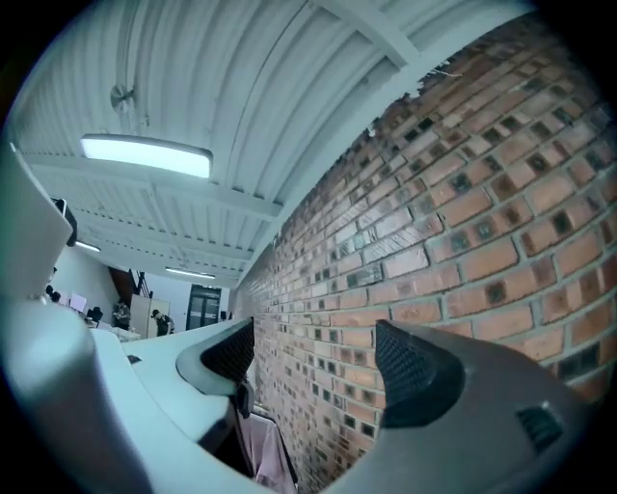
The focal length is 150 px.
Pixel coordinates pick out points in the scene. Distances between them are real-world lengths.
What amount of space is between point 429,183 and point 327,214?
444 mm

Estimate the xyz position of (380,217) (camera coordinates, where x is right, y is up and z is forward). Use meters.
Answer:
(0.211, 0.101, 0.419)

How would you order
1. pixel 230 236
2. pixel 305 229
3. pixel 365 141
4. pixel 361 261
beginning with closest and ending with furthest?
pixel 361 261 < pixel 365 141 < pixel 305 229 < pixel 230 236

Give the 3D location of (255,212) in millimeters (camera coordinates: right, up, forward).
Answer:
(-603, 403, 1476)

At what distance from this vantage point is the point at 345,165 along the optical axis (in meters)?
0.622

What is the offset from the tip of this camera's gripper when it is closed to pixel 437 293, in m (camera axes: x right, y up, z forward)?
(0.277, -0.041, 0.143)

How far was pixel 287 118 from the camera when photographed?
813 millimetres

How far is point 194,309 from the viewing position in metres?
4.876

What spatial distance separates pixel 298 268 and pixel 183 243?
262.3 centimetres

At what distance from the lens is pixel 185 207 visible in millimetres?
1510

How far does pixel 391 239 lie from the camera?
14.74 inches

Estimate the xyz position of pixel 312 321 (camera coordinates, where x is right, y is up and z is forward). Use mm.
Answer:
(4, -316, 604)

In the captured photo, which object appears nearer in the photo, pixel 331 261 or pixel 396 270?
pixel 396 270

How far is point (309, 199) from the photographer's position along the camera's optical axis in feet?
2.879

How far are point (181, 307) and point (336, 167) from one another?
7238 millimetres

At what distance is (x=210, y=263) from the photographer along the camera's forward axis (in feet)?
11.028

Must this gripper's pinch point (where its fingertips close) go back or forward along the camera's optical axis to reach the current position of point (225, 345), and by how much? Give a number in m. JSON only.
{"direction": "back", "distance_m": 0.051}

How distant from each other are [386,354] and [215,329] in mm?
91

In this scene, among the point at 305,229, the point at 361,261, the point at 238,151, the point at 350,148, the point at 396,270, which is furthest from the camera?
the point at 238,151

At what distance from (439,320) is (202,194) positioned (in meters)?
1.800

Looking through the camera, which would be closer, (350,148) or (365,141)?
(365,141)

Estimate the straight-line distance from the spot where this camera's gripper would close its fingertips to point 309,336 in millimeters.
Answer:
593

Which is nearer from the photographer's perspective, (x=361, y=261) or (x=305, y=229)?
(x=361, y=261)

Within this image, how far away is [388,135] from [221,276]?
4.462 meters

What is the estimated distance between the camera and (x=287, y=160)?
1145 mm

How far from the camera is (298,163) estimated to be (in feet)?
3.861

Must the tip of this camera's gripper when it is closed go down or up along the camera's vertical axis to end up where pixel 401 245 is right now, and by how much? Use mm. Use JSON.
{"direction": "up", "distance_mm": 65}
